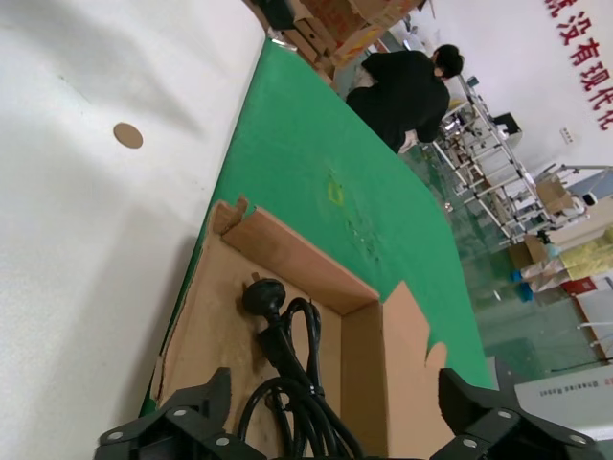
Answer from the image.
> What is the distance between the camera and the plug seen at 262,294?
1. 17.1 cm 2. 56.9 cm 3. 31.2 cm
3. 31.2 cm
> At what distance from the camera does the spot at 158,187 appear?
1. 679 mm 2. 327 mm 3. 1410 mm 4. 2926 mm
2. 327 mm
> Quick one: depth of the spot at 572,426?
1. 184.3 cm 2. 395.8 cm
1. 184.3 cm
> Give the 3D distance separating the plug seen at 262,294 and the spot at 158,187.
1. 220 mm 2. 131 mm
2. 131 mm
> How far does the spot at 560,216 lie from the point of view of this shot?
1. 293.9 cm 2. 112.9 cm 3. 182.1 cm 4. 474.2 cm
4. 474.2 cm
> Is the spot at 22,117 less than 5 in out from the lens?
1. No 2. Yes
1. No
